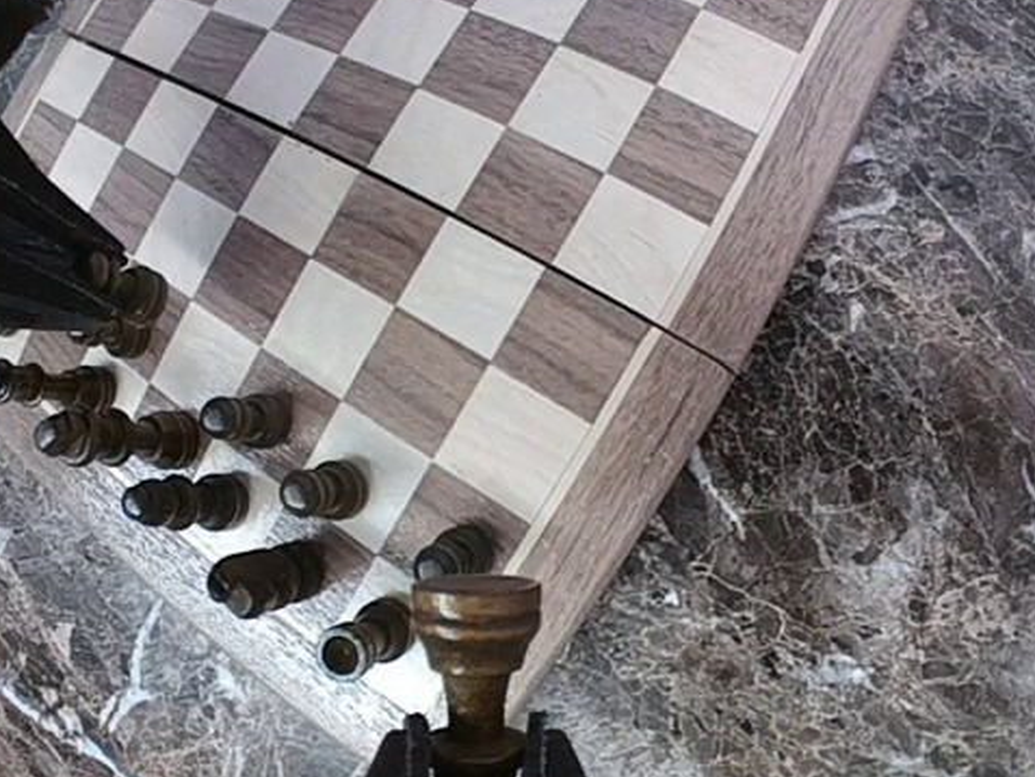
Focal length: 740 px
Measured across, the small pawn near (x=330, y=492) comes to 1.3 centimeters.
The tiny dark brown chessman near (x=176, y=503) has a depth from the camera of 17.5 centimeters.
